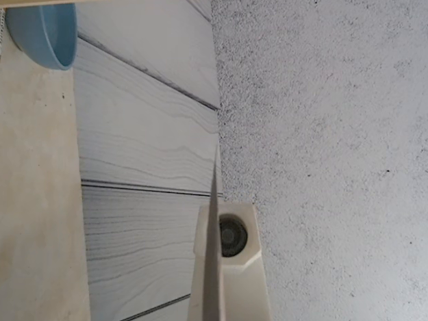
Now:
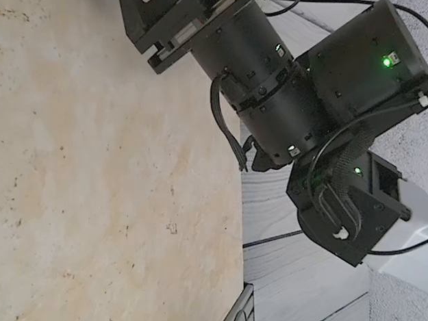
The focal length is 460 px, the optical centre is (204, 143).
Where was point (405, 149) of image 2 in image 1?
[259, 209]
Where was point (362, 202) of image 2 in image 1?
moved
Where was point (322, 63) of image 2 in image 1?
moved
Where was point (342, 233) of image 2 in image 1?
moved
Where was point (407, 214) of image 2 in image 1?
moved
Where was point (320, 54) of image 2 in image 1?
moved
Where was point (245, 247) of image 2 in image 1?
out of view
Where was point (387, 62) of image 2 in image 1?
moved
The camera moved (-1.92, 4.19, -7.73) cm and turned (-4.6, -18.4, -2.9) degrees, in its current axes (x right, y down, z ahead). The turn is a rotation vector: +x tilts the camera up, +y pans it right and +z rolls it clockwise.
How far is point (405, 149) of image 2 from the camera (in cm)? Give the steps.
Same point in image 1: (259, 209)
Lens distortion: small, but non-square pixels can throw off triangulation
Depth ~ 72.9 cm
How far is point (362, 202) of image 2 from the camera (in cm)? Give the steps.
Same point in image 1: it moved, so can't triangulate
Depth ~ 32.9 cm
